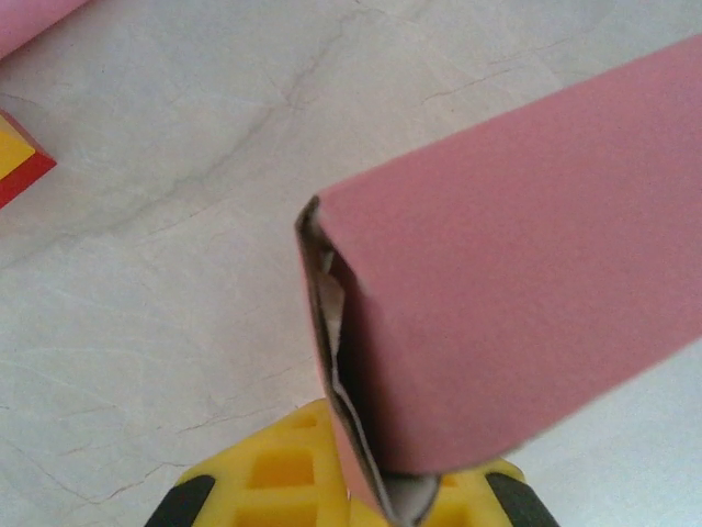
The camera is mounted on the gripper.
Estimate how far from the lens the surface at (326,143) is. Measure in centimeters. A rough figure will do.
23 centimeters
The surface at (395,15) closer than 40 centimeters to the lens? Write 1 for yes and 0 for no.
1
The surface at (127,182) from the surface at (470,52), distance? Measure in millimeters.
198 millimeters
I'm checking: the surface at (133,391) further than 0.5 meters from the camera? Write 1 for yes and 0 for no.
0
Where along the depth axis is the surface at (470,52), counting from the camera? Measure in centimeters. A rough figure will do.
24 centimeters
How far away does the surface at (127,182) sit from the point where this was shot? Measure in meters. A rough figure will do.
0.21 meters
